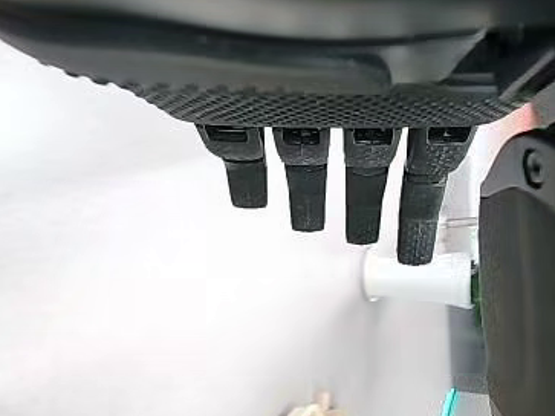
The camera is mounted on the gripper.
Q: Need to know the nearer one: the spot at (366,224) or the spot at (433,91).
A: the spot at (433,91)
Q: Measure how far the spot at (548,398) and the spot at (366,224) are from each other. Measure in mm.
A: approximately 109 mm
Q: Measure the spot at (473,113) to the spot at (204,78), straight line. Measure in mm.
A: approximately 42 mm
Q: Work out which of the spot at (147,399) and the spot at (548,398) is closer to the camera.
A: the spot at (548,398)
Q: how much further back is the spot at (106,243) compared to the spot at (204,78)
Measure in mm.
A: approximately 760 mm
Q: How long would a straight line from the spot at (433,91) to the spot at (106,243) be (mm)?
A: approximately 819 mm
Q: Depth of the spot at (473,113) from the viewer (mm)?
A: approximately 74 mm
